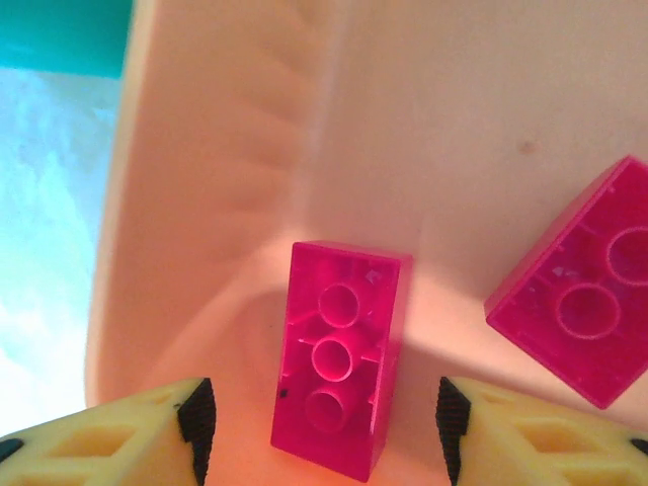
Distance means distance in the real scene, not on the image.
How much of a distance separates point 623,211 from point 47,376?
247 mm

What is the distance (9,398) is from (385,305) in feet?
0.733

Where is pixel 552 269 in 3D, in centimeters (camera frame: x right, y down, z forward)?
(5.3, 0.5, 9.1)

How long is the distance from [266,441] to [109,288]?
0.223 ft

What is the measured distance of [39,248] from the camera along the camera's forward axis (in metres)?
0.197

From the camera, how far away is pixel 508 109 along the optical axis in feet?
0.367

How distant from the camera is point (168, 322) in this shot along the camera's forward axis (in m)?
0.107

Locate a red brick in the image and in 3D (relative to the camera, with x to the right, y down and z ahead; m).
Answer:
(339,354), at (0.005, 0.031, 0.116)

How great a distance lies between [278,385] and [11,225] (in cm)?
18.0

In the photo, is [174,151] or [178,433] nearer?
[178,433]

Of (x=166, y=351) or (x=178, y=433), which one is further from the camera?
(x=166, y=351)

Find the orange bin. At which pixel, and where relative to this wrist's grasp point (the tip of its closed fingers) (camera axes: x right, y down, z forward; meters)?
(203, 152), offset (-0.032, -0.060, 0.011)

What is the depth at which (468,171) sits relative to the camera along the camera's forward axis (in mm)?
117

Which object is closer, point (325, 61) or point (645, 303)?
point (645, 303)

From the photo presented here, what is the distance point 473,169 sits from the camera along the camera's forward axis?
0.383 feet

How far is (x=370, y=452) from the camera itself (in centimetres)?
11.3

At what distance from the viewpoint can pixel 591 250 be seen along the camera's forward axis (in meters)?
0.088

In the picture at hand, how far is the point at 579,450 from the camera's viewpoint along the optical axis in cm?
6.6

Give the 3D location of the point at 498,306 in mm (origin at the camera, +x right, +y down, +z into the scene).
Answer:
(42, 14, 96)
